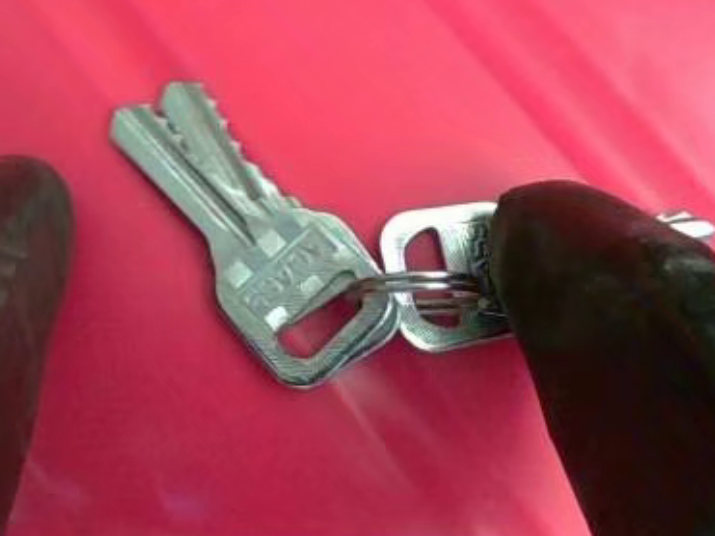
| depth reading for the point at <191, 357> | 10 cm |
| the point at <76, 160> depth estimate | 11 cm |
| the point at <155, 16> observed depth | 11 cm |
| the point at <239, 263> range from camera | 10 cm |
| the point at <76, 160> distance from the point at <158, 4> | 3 cm |
| the point at <52, 357> distance from the point at <191, 357> | 2 cm |
| the point at <158, 4> camera depth | 11 cm |
| the point at <480, 481> distance from lens | 10 cm |
